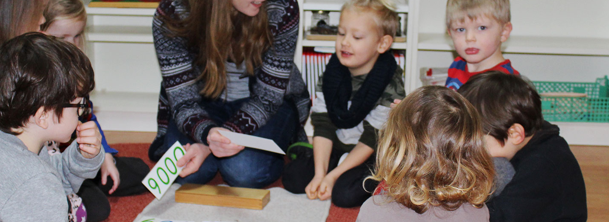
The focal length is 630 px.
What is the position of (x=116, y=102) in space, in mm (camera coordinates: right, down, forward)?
(-806, -36, 2717)

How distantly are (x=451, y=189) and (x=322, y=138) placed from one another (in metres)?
0.99

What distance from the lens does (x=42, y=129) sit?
43.6 inches

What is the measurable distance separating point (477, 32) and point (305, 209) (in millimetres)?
723

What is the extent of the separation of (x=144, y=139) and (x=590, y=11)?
204 cm

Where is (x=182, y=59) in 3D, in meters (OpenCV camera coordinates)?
(-0.37, -0.16, 1.91)

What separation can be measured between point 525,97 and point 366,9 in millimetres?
736

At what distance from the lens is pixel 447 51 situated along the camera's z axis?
2820mm

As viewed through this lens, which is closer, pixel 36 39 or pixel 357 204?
pixel 36 39

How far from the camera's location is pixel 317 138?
1985 millimetres

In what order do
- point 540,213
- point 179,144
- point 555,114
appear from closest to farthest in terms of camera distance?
point 540,213 < point 179,144 < point 555,114

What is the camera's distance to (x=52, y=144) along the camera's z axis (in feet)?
5.16

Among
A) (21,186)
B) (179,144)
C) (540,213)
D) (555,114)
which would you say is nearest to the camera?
(21,186)

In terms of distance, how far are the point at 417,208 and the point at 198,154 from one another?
1.03 meters

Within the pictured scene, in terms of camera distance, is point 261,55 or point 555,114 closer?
point 261,55

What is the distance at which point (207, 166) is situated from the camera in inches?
78.6

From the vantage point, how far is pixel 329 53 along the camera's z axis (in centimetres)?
261

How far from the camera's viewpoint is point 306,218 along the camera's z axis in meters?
1.76

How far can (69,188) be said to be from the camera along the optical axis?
1.34m

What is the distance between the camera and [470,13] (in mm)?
1851

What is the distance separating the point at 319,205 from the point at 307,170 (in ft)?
0.49

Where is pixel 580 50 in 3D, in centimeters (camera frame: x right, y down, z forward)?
(111, -24, 254)
